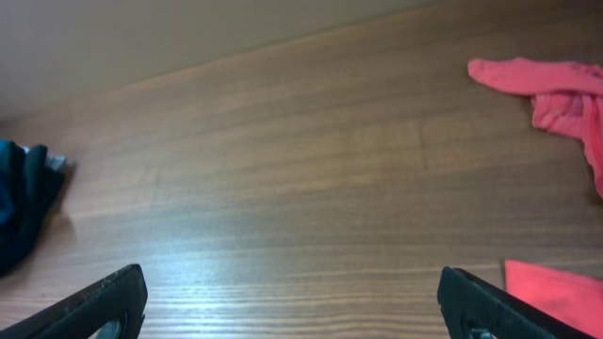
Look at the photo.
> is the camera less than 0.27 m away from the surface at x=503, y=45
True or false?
false
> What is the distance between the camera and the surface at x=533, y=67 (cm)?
Somewhere near 42.2 cm.
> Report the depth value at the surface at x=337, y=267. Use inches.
It's 14.3 in away.
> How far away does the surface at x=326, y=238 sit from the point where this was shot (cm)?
That's 38.8 cm.
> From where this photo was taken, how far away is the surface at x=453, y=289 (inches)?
Depth: 3.5 in.
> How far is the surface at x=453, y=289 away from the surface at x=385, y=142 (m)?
About 0.372 m.
